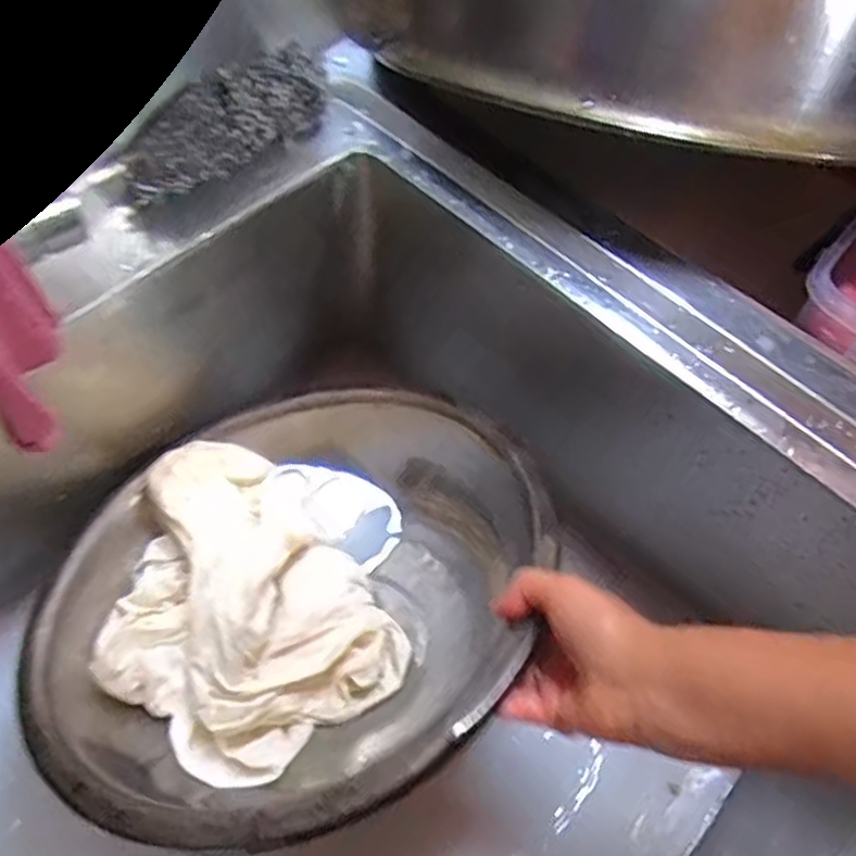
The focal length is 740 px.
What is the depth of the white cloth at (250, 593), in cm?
54.5
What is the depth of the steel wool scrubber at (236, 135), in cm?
50.2
